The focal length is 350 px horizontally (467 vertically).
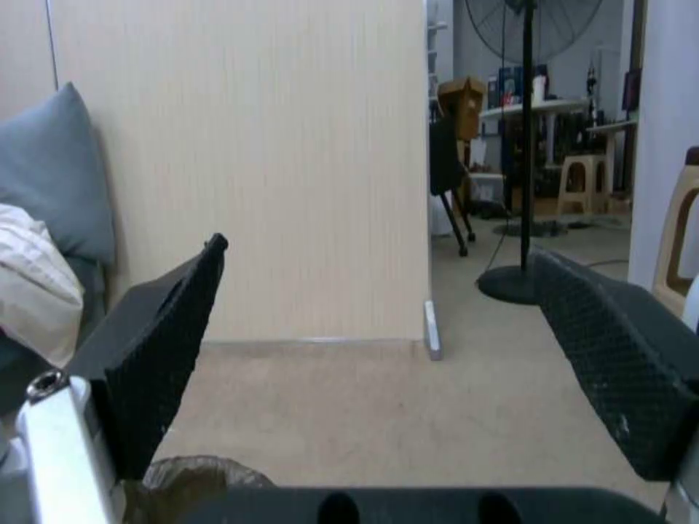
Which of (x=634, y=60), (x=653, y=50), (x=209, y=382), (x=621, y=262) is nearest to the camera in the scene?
(x=209, y=382)

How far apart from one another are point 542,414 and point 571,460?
0.136 meters

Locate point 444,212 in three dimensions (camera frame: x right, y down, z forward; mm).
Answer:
(673, -271, 2585)

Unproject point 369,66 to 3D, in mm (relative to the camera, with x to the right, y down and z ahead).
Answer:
(54, -460, 1108)

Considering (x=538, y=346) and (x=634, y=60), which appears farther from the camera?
(x=634, y=60)

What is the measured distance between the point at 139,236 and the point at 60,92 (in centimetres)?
40.0

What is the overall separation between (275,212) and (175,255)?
392mm

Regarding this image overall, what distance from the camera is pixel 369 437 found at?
0.809m

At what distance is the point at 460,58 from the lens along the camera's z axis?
15.138 feet

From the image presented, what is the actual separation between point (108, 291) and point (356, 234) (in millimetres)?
935

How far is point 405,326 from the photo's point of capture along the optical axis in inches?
47.66

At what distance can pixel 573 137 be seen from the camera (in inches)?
166.70

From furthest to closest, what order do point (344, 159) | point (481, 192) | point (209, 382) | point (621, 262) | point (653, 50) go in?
point (481, 192), point (621, 262), point (653, 50), point (344, 159), point (209, 382)

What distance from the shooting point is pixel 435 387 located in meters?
0.966

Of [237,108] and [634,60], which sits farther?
[634,60]

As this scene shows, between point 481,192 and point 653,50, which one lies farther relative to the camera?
point 481,192

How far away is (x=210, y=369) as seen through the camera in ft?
3.675

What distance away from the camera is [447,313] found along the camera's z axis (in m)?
1.406

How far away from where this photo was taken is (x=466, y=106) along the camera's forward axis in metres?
3.984

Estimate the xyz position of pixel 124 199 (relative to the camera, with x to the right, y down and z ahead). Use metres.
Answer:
(-0.808, -0.166, 1.239)

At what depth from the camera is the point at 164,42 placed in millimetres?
1154

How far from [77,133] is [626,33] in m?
5.336

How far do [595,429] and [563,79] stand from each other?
5.014 metres
